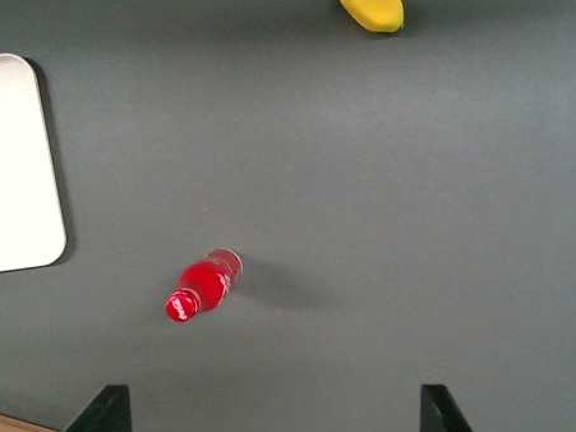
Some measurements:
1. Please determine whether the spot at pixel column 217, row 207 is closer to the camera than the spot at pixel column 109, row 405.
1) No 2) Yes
1
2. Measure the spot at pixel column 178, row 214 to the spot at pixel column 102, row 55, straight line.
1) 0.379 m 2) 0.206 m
2
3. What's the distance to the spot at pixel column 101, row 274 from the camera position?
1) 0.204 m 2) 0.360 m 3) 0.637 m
3
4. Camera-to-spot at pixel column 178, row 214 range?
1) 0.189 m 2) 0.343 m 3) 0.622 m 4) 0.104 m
3
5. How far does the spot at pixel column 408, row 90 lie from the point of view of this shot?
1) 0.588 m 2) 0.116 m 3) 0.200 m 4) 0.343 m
1
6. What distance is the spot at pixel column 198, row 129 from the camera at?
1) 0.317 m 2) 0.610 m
2
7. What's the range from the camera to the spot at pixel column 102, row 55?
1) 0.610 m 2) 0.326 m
1
